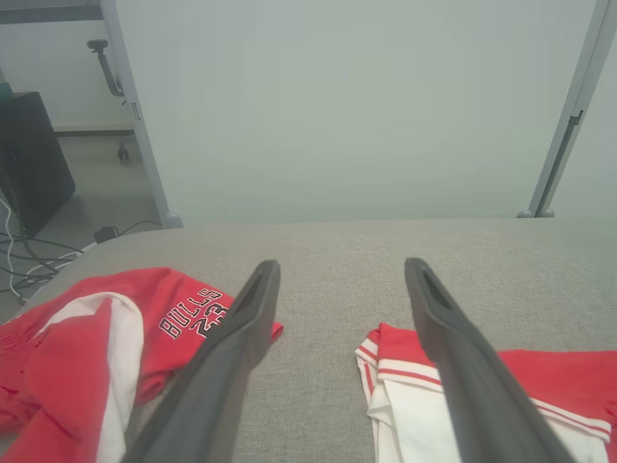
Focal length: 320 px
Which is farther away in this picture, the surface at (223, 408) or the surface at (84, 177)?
the surface at (84, 177)
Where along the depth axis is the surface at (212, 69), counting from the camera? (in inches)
27.2 in
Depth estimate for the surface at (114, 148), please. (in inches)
98.2 in
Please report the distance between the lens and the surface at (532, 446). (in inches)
1.7 in
